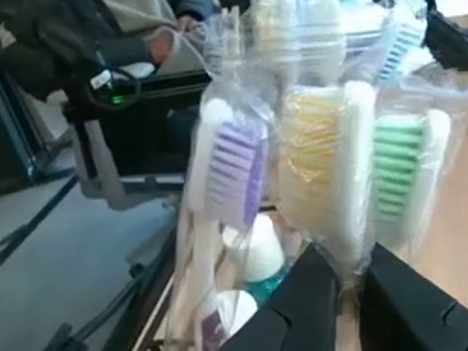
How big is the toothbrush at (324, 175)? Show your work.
Actual size: about 3.0 cm
Edges: (320, 240), (330, 87)
Apparent size = sqrt((330 - 320)^2 + (240 - 87)^2) = 153 px
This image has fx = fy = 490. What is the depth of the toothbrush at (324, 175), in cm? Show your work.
Depth = focal length * actual size / apparent size = 490 * 3.0 / 153 = 9.6 cm
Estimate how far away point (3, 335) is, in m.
1.570
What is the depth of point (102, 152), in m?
1.251
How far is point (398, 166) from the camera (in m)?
0.105
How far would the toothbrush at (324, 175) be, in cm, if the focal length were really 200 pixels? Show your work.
Depth = focal length * actual size / apparent size = 200 * 3.0 / 153 = 3.9 cm
